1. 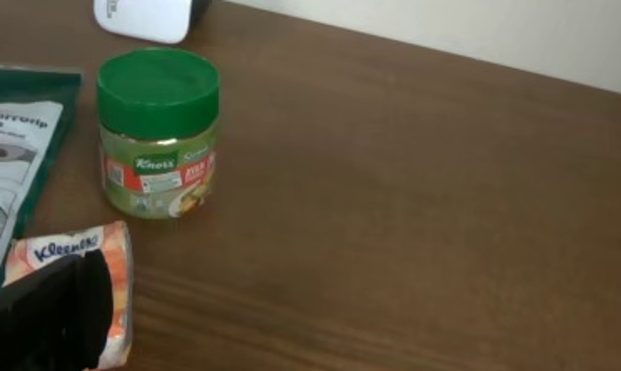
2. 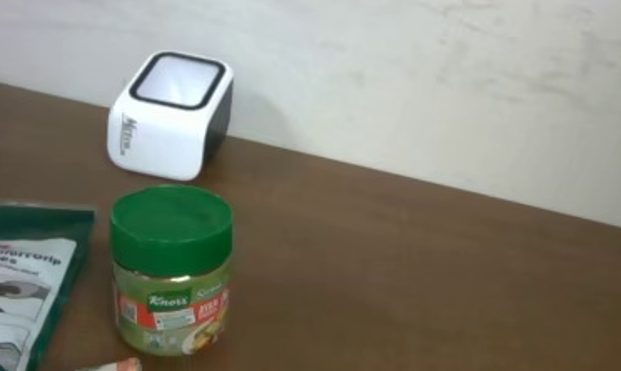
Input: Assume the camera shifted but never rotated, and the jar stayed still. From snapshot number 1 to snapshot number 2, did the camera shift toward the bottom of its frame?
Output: no
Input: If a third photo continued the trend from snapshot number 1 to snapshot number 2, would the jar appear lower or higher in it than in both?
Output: lower
